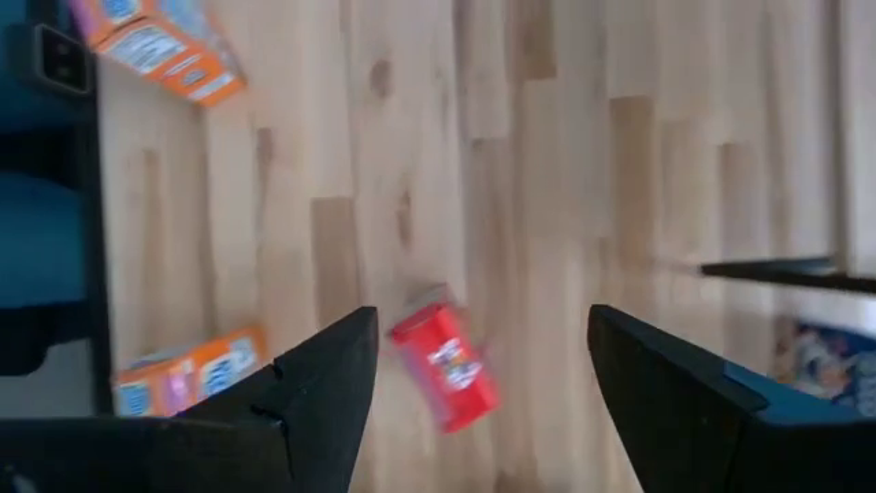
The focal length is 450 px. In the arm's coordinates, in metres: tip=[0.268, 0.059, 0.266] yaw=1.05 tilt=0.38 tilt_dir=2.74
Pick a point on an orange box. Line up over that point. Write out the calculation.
Orange box: pixel (156, 34)
Where the gripper would land: (474, 274)
Error right in the image ≈ -0.206 m
Error up in the image ≈ 0.158 m
Image right, in the arm's axes = (cos(yaw), sin(yaw)) = (cos(1.05), sin(1.05)) = (0.498, 0.867)
Image up, in the arm's axes = (-sin(yaw), cos(yaw)) = (-0.867, 0.498)
Move = error right × image right + error up × image up = -0.206 × (0.498, 0.867) + 0.158 × (-0.867, 0.498) = (-0.240, -0.100) m
Goal = tip + move = (0.268, 0.059) + (-0.240, -0.100) = (0.028, -0.041) m
Length of the move = √((-0.240)² + (-0.100)²) = 0.260 m
Already lined up (within 0.02 m)? 0.260 ≥ 0.02, so no
